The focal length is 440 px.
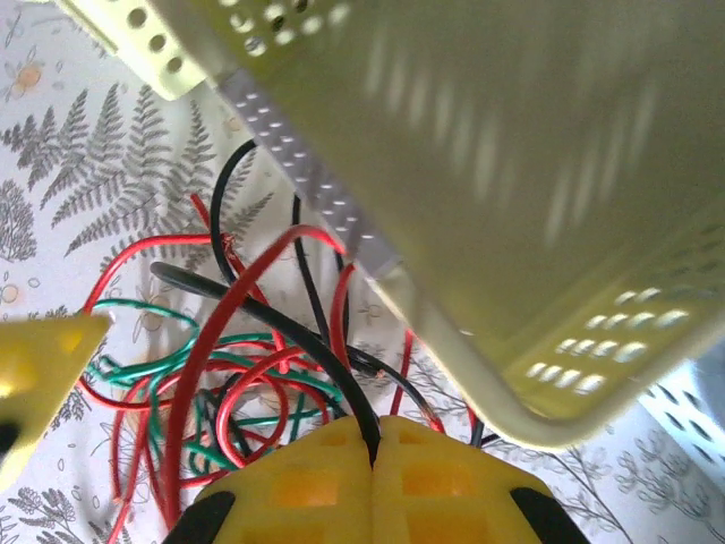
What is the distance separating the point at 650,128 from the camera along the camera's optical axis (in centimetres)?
20.2

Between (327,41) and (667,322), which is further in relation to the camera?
(327,41)

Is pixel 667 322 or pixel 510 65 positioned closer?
pixel 667 322

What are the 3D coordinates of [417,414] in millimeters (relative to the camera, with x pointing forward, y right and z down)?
(195, 23, 63)

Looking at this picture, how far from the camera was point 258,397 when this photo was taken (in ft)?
0.665

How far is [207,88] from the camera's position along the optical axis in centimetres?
23.1

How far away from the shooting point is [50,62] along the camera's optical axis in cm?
24.3

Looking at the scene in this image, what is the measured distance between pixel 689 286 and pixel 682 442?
0.075 meters

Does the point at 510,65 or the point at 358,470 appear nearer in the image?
the point at 358,470

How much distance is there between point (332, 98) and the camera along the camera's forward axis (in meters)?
0.220

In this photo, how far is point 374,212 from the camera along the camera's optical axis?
20.8cm

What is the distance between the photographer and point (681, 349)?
0.112 metres

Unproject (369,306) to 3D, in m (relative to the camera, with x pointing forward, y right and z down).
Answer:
(0.205, 0.002, 0.016)

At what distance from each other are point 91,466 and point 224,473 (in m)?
0.066

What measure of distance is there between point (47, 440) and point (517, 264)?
235mm

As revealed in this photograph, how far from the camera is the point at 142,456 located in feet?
0.664

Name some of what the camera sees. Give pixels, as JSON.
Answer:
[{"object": "black cable", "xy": [309, 338]}]
